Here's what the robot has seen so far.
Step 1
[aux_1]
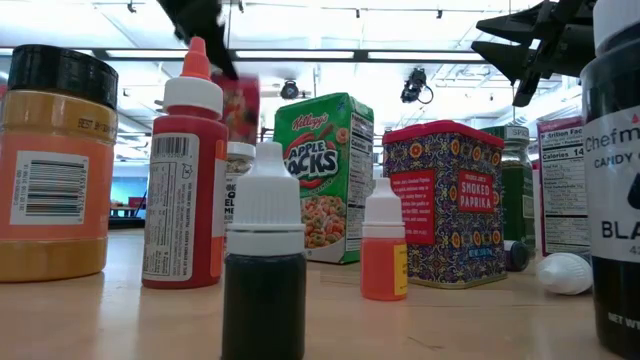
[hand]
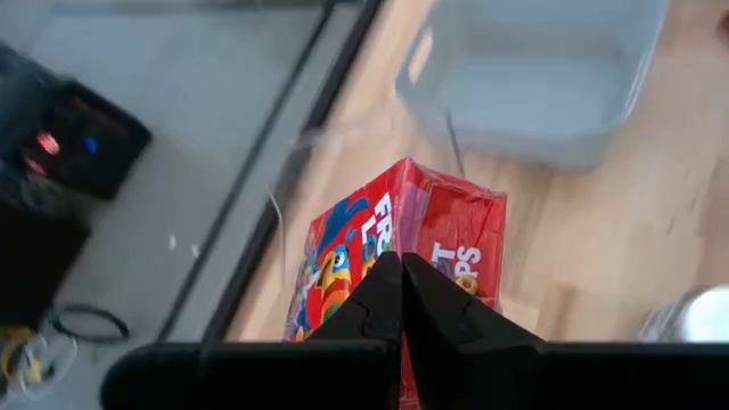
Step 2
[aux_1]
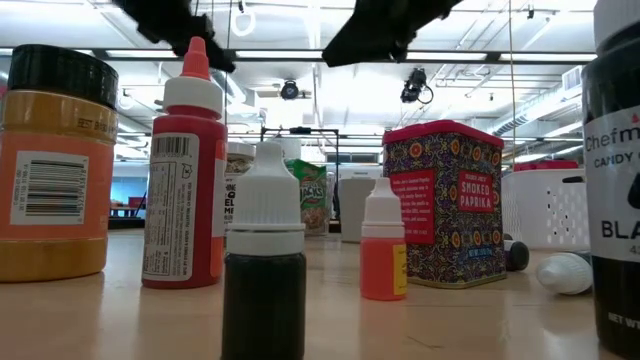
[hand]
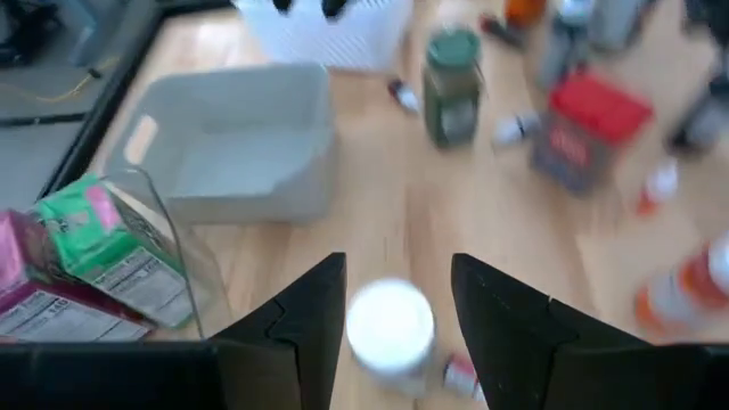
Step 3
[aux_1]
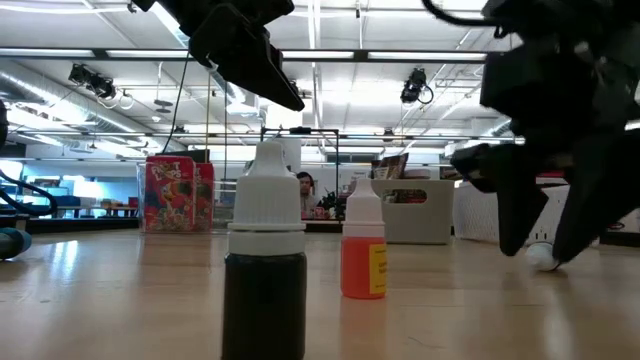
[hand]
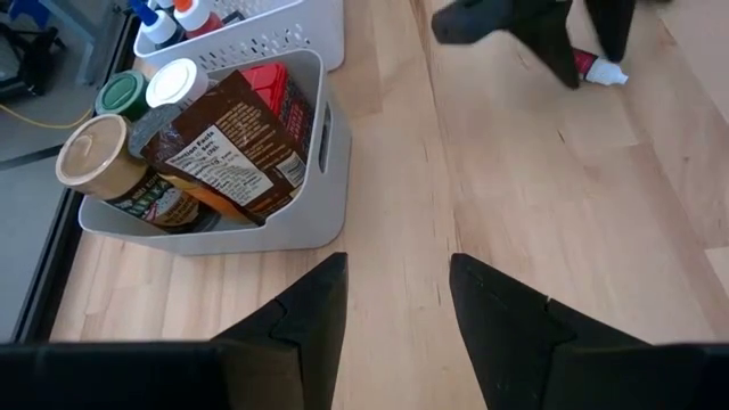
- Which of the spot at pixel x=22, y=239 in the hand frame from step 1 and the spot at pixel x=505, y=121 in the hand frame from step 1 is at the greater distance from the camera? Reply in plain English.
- That would be the spot at pixel x=22, y=239 in the hand frame from step 1.
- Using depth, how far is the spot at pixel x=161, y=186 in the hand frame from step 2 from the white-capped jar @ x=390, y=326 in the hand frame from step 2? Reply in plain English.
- Best guess: 0.31 meters.
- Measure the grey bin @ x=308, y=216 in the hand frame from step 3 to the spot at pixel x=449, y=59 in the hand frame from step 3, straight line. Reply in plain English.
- Somewhere around 0.20 meters.
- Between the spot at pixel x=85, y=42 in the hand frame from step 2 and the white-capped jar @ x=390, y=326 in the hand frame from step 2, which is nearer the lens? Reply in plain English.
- The closer one is the white-capped jar @ x=390, y=326 in the hand frame from step 2.
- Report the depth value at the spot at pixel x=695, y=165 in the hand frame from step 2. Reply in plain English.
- The spot at pixel x=695, y=165 in the hand frame from step 2 sits about 0.33 meters away.
